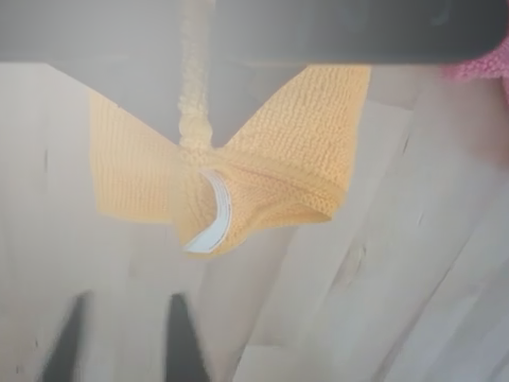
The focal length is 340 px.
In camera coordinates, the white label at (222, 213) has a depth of 105 mm.
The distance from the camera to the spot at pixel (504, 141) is 219 mm.
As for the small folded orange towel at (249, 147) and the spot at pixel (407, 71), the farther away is the spot at pixel (407, 71).
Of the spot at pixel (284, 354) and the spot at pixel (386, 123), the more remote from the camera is the spot at pixel (284, 354).
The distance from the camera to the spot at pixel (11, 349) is 209 mm.
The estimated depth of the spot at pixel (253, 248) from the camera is 215 mm.
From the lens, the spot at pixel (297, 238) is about 219 mm away.
